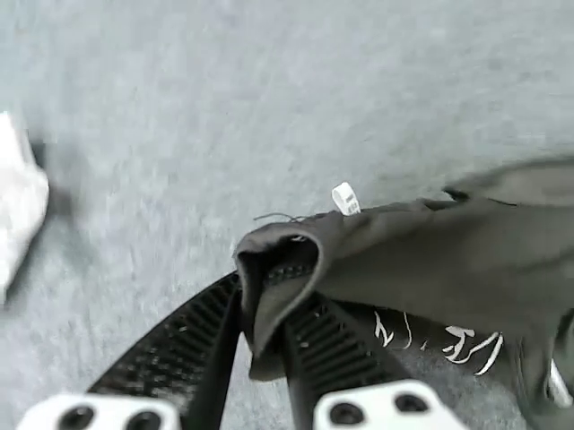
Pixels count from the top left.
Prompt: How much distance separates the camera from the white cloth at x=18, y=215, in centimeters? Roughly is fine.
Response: That's 35 centimeters.

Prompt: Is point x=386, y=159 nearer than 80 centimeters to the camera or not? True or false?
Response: true

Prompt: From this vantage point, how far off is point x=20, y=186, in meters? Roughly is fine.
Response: I'd estimate 0.35 meters.

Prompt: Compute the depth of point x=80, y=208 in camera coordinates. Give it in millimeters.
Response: Approximately 372 millimeters.

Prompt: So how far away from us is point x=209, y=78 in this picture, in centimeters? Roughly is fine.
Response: About 40 centimeters from the camera.

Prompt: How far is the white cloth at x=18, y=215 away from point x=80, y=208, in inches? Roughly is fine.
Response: My estimate is 2 inches.

